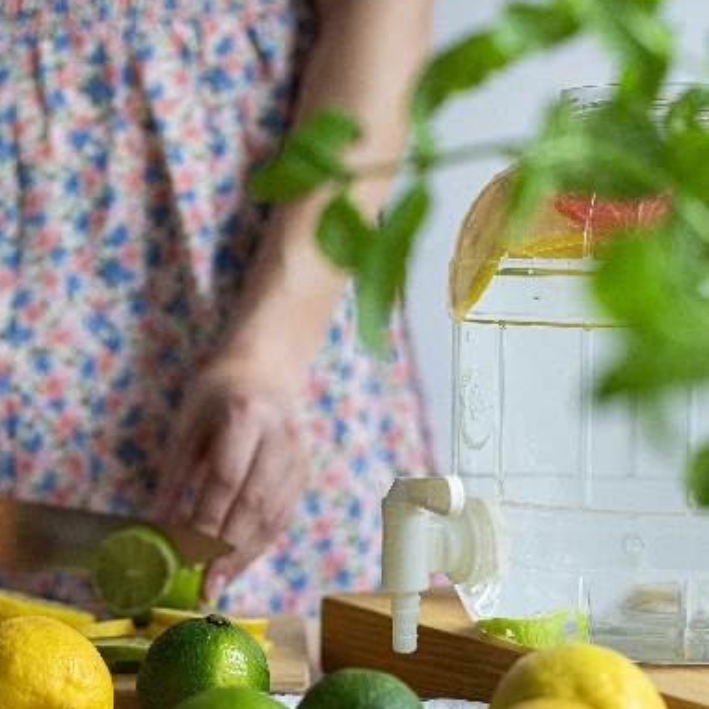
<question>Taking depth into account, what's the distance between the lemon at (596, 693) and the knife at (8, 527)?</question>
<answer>0.571 m</answer>
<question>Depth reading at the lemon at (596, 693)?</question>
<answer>0.804 m</answer>
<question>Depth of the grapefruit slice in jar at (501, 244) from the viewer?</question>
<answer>1.010 m</answer>
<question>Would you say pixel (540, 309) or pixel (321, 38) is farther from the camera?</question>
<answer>Pixel (321, 38)</answer>
